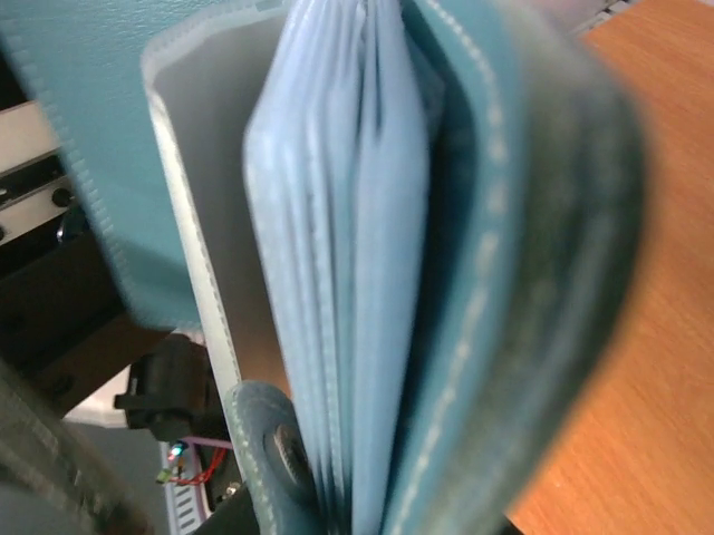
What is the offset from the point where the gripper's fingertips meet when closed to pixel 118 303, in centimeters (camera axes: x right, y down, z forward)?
(-8.1, -2.0, 5.4)

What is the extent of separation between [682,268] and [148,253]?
47.4 centimetres

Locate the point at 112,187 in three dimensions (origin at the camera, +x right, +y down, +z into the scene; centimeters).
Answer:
(-6.6, -2.1, 11.8)

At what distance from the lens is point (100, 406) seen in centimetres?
36.8

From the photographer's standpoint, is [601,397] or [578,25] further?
[578,25]

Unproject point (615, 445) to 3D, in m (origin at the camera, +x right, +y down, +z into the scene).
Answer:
(0.221, 0.153, 0.367)

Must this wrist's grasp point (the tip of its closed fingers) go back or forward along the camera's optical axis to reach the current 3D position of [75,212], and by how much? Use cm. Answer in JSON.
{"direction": "forward", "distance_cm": 4.4}

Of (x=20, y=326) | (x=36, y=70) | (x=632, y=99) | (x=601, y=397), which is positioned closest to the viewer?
(x=36, y=70)

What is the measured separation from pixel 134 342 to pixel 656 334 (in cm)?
43.1

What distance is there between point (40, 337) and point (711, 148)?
60.1 cm

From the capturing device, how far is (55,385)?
13.6 cm

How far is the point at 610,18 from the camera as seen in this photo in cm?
60.8

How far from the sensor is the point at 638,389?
38.1 centimetres

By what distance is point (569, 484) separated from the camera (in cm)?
36.5

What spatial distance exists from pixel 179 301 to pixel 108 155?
2.00 inches

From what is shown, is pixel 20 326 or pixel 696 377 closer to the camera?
pixel 20 326

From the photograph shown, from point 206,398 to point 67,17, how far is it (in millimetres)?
392

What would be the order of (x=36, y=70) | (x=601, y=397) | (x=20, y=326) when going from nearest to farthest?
(x=36, y=70), (x=20, y=326), (x=601, y=397)

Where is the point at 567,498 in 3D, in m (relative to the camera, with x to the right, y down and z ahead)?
(0.178, 0.195, 0.361)

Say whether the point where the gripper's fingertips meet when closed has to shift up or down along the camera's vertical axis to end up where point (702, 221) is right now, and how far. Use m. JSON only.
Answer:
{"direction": "up", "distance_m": 0.077}

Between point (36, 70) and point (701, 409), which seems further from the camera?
point (701, 409)

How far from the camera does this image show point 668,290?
411 millimetres

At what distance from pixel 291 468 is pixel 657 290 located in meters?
0.463

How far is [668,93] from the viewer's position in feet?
1.695

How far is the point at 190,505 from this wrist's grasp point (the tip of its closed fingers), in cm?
47.0

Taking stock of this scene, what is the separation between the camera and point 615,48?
579 mm

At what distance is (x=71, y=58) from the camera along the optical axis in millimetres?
101
